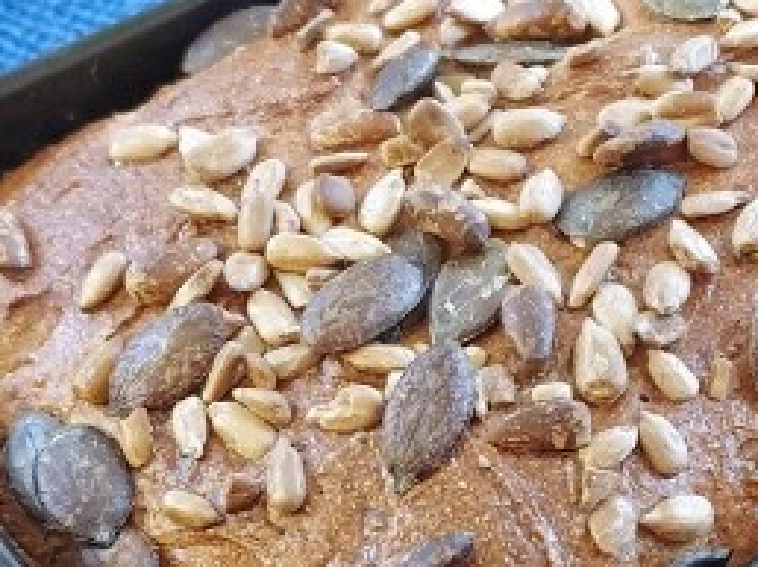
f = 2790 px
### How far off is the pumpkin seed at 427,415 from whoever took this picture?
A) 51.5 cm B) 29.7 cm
B) 29.7 cm

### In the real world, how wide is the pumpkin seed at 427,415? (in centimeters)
0.9 cm

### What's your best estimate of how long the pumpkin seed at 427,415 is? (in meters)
0.017 m

